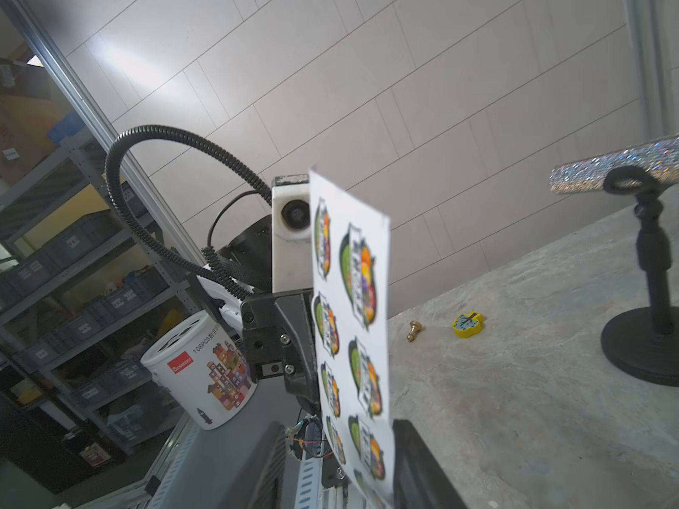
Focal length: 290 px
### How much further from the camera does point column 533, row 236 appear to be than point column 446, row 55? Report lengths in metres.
0.093 meters.

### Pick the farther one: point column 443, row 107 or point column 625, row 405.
Point column 443, row 107.

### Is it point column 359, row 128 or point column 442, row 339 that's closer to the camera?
Point column 442, row 339.

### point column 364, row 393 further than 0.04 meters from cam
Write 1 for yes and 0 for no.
1

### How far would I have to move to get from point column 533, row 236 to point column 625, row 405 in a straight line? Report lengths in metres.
0.445 meters.

